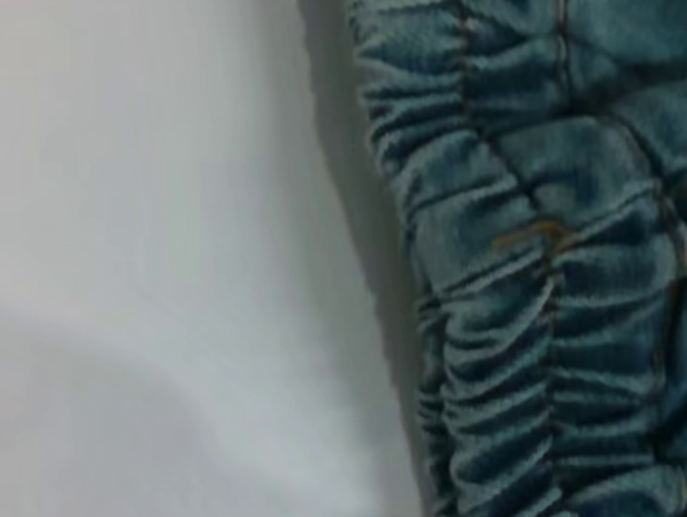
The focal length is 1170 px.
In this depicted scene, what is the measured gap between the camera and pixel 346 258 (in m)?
0.204

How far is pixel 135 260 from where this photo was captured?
18.5cm

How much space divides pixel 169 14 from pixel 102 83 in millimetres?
17

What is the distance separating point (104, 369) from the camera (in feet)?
0.592

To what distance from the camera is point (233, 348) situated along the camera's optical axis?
0.628ft

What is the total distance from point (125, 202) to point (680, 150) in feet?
0.318

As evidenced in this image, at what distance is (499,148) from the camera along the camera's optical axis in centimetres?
20.3

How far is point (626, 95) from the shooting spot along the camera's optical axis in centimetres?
23.1

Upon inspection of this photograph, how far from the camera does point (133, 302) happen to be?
0.184 meters

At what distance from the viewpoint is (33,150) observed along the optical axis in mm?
179

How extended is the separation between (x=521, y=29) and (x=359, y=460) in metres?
0.083

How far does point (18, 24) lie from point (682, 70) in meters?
0.134

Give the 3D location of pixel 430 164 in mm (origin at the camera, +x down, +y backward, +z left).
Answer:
(-16, -196, -15)

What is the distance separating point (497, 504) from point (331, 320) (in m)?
0.043

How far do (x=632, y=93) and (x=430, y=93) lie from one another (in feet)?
0.164

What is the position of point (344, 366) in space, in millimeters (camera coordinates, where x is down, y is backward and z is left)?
(19, -202, 0)

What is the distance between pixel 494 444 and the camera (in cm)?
19.7

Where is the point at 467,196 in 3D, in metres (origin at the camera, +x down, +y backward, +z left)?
(-0.010, -0.194, -0.021)
